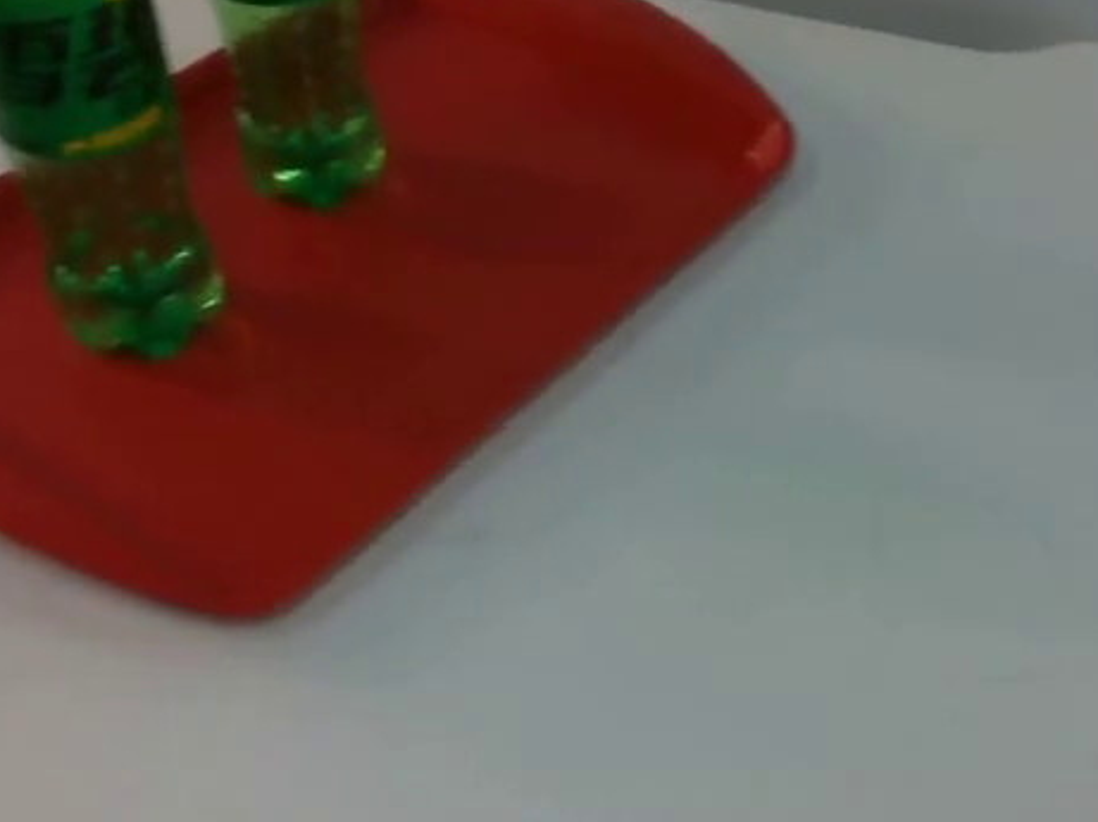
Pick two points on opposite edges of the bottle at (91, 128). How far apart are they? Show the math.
Real span ≈ 5.7 cm
Endpoints: (10, 157), (172, 101)
Span in the image = √((172 - 10)² + (157 - 101)²) = 171 px
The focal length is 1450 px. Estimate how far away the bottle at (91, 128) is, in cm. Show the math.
Distance from the camera = focal length × real span / span in the image = 1450 × 5.7 / 171 = 48.3 cm
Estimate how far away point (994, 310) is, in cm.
59.1
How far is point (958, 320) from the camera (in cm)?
58.7
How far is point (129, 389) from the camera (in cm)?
55.2
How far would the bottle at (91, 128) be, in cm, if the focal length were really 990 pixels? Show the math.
Distance from the camera = focal length × real span / span in the image = 990 × 5.7 / 171 = 33.0 cm
